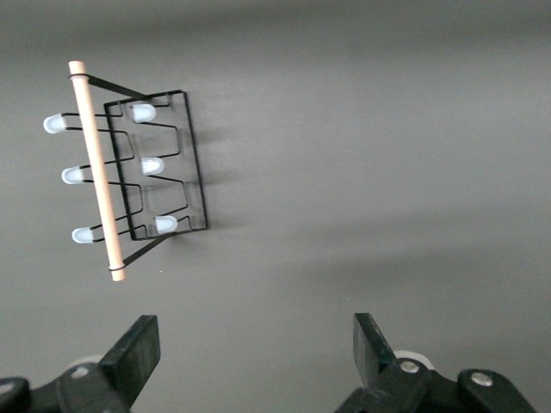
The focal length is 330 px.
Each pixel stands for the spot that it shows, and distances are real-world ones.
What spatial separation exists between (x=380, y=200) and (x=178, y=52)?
39.4 cm

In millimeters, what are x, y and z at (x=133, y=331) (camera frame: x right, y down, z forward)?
(-58, 49, 134)

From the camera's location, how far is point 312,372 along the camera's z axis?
586mm

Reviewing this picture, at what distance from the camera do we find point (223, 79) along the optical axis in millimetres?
519

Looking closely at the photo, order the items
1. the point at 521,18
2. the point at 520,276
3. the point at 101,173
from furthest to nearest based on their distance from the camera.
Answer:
the point at 520,276 → the point at 521,18 → the point at 101,173

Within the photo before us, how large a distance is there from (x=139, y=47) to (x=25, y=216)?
0.34 metres

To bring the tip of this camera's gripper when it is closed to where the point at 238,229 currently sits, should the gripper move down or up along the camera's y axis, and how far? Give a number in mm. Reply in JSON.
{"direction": "up", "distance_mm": 31}

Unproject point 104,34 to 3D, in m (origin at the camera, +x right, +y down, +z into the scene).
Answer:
(-0.270, -0.273, 0.515)

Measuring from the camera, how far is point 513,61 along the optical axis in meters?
0.50

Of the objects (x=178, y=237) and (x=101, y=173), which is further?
(x=178, y=237)

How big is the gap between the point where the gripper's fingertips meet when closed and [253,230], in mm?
390

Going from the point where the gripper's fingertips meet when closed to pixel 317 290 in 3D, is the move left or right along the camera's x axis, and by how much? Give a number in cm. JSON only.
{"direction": "right", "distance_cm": 7.6}

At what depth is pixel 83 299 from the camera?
1.901 ft

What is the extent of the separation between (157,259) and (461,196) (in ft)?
1.68

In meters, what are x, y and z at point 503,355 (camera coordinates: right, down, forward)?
(0.388, 0.251, 0.570)

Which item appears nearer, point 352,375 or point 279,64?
point 279,64

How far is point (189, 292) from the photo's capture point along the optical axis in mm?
572

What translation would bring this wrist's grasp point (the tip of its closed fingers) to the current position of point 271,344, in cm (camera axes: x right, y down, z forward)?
(-0.1, 17.3, 41.7)

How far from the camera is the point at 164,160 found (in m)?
0.54

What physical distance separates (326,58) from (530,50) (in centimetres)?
30.5

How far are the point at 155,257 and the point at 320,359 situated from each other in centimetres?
33.6

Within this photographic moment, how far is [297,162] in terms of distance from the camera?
21.01 inches

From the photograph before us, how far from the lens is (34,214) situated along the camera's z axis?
0.56m

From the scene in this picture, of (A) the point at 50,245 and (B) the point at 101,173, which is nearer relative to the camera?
(B) the point at 101,173

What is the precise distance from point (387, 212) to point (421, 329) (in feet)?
0.70

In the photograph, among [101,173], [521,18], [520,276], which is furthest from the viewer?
[520,276]

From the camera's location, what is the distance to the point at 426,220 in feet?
1.77
